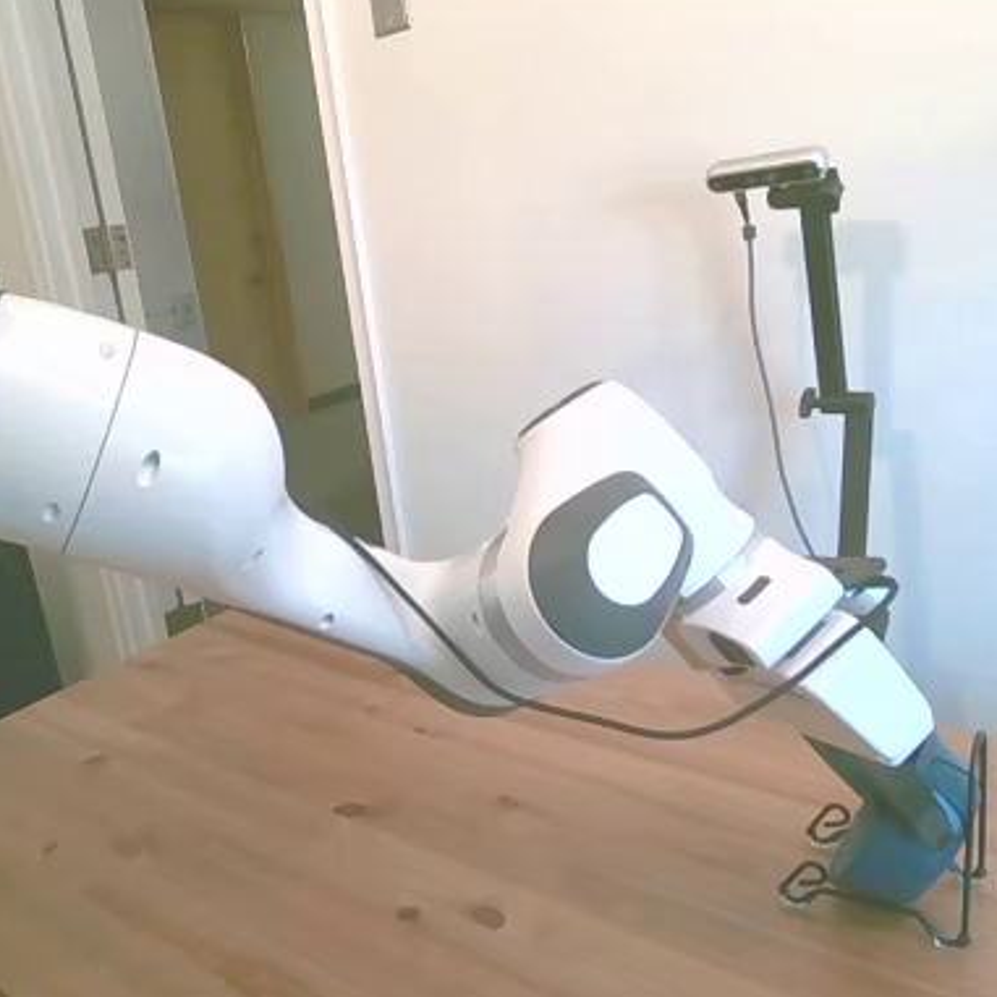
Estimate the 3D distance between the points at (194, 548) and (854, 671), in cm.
33.5
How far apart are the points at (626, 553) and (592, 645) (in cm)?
5.0
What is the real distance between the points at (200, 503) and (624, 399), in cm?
26.5
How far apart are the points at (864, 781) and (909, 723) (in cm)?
13.7
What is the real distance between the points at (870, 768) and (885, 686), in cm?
8.8
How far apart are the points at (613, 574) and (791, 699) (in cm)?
15.8
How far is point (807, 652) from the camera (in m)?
0.536
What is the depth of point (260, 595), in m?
0.533
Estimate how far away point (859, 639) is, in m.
0.530
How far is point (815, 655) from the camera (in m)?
0.533
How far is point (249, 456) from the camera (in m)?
0.456
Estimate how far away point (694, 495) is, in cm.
58.2
